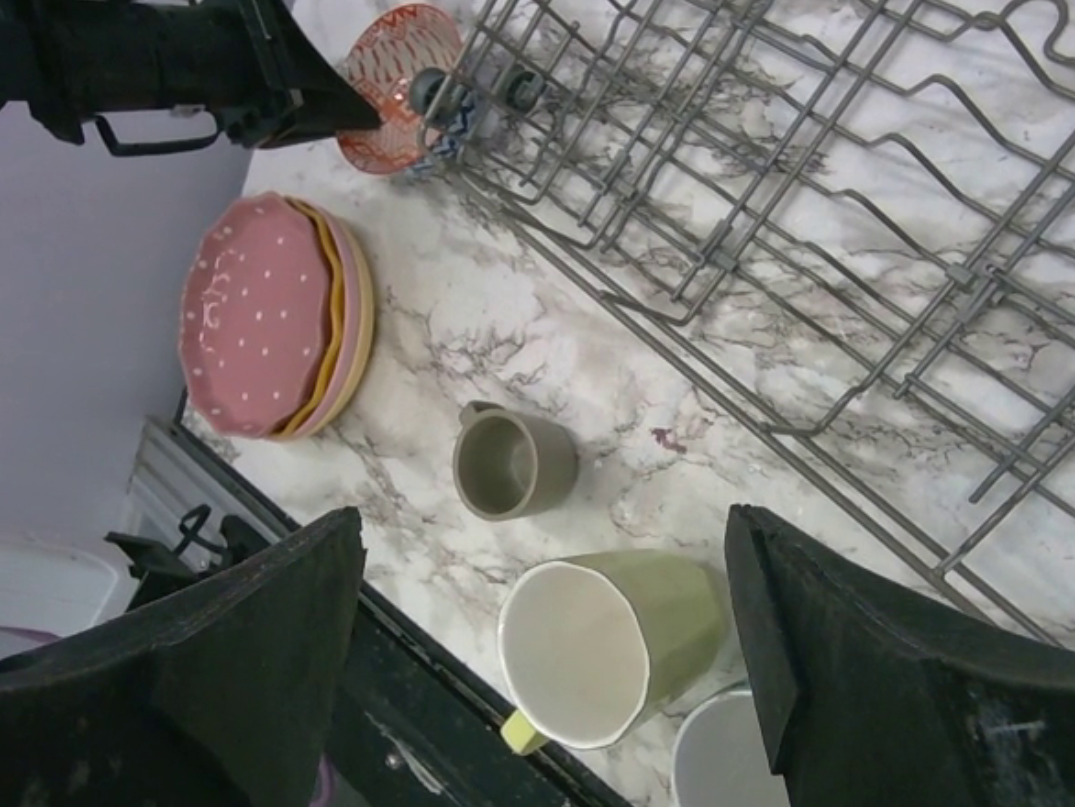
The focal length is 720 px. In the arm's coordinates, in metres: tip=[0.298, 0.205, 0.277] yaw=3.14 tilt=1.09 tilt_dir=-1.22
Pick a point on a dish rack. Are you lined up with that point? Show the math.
Dish rack: pixel (809, 204)
Spot straight below the gripper: (855, 509)
Offset right in the picture: about -0.011 m
Offset up in the picture: about 0.163 m
Picture right, in the arm's axes = (cos(yaw), sin(yaw)) = (cos(3.14), sin(3.14)) = (-1.000, 0.002)
Picture up, in the arm's axes = (-sin(yaw), cos(yaw)) = (-0.002, -1.000)
Move = offset right * picture right + offset up * picture up = -0.011 * (-1.000, 0.002) + 0.163 * (-0.002, -1.000) = (0.011, -0.163) m
New position = tip + move = (0.298, 0.205) + (0.011, -0.163) = (0.309, 0.042) m
Distance to move = sqrt(0.011^2 + (-0.163)^2) = 0.163 m
Lined up (within 0.02 m)? 0.163 >= 0.02, so no
